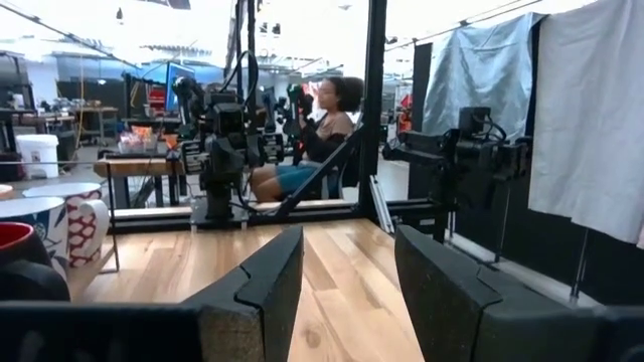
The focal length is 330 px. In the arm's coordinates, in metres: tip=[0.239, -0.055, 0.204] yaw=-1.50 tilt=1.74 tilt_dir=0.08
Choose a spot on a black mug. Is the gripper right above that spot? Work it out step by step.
Black mug: pixel (32, 282)
Going straight down, the gripper lands: below the picture
Gap right in the picture ≈ -0.239 m
Gap up in the picture ≈ 0.128 m
Picture right, in the arm's axes = (cos(yaw), sin(yaw)) = (cos(-1.50), sin(-1.50)) = (0.071, -0.997)
Picture up, in the arm's axes = (-sin(yaw), cos(yaw)) = (0.997, 0.071)
Move = gap right × picture right + gap up × picture up = -0.239 × (0.071, -0.997) + 0.128 × (0.997, 0.071) = (0.111, 0.247) m
Goal = tip + move = (0.239, -0.055) + (0.111, 0.247) = (0.350, 0.192) m
Length of the move = √(0.111² + 0.247²) = 0.271 m
Lined up (within 0.02 m)? 0.271 ≥ 0.02, so no
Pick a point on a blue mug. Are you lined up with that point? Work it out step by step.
Blue mug: pixel (36, 211)
Going straight down, the gripper lands: below the picture
Gap right in the picture ≈ -0.324 m
Gap up in the picture ≈ 0.233 m
Picture right, in the arm's axes = (cos(yaw), sin(yaw)) = (cos(-1.50), sin(-1.50)) = (0.071, -0.997)
Picture up, in the arm's axes = (-sin(yaw), cos(yaw)) = (0.997, 0.071)
Move = gap right × picture right + gap up × picture up = -0.324 × (0.071, -0.997) + 0.233 × (0.997, 0.071) = (0.209, 0.340) m
Goal = tip + move = (0.239, -0.055) + (0.209, 0.340) = (0.448, 0.285) m
Length of the move = √(0.209² + 0.340²) = 0.399 m
Lined up (within 0.02 m)? 0.399 ≥ 0.02, so no
